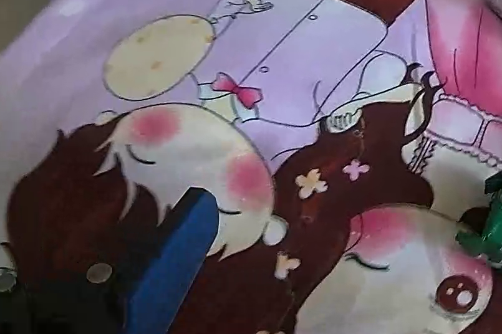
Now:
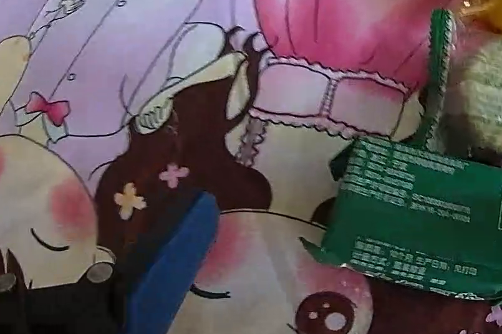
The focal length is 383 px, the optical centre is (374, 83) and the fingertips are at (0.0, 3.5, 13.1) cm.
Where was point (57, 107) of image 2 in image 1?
[249, 92]
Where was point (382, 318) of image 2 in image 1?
[496, 300]
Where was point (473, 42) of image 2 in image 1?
out of view
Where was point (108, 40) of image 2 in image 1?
[300, 46]
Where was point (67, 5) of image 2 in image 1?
[252, 3]
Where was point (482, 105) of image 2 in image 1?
out of view
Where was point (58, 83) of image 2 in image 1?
[249, 72]
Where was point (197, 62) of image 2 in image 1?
[384, 84]
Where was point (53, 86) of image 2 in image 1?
[244, 73]
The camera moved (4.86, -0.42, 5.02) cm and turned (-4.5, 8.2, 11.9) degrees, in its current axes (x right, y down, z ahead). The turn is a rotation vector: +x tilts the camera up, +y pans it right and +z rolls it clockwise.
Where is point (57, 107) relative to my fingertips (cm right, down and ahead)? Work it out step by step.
Same point in image 1: (249, 92)
Lens distortion: too large to triangulate
Depth ≈ 12.4 cm
Right of the camera ≈ -13.7 cm
Down from the camera ≈ 1.0 cm
Offset = (right, down, depth) − fingertips = (-13.7, 1.0, 12.4) − (0.0, 3.5, 13.1) = (-13.7, -2.5, -0.7) cm
Between the fingers? no
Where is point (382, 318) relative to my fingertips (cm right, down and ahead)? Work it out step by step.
Same point in image 1: (496, 300)
Lens distortion: too large to triangulate
Depth ≈ 11.1 cm
Right of the camera ≈ 0.3 cm
Down from the camera ≈ 7.8 cm
Offset = (right, down, depth) − fingertips = (0.3, 7.8, 11.1) − (0.0, 3.5, 13.1) = (0.3, 4.3, -2.0) cm
Between the fingers? no
